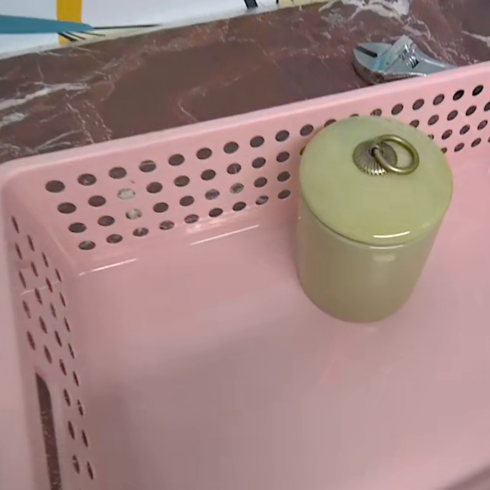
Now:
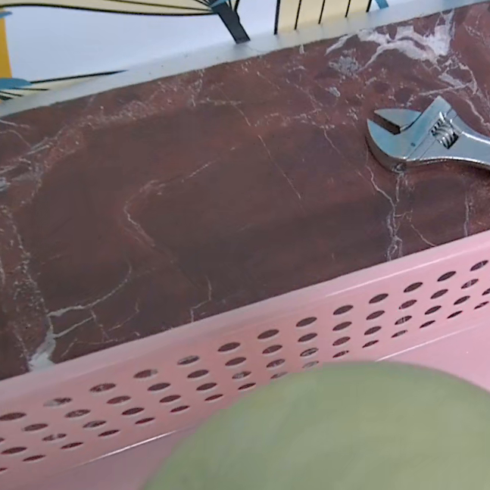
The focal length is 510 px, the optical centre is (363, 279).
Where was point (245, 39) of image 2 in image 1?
[254, 5]
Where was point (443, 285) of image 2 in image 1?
[416, 114]
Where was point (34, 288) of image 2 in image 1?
hidden
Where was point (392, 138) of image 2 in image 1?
[372, 59]
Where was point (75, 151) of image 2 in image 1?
[137, 68]
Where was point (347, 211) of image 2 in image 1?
hidden
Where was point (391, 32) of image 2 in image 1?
out of view
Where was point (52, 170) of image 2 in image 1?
[121, 80]
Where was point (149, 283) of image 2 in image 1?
hidden
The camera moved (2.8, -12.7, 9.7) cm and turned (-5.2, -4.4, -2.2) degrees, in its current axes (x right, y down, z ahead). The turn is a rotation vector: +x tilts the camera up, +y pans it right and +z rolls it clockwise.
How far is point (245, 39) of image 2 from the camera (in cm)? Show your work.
Same point in image 1: (254, 5)
Lens distortion: small, but non-square pixels can throw off triangulation
Depth ≈ 36.8 cm
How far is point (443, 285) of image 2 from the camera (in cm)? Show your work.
Same point in image 1: (416, 114)
Lens distortion: small, but non-square pixels can throw off triangulation
Depth ≈ 21.2 cm
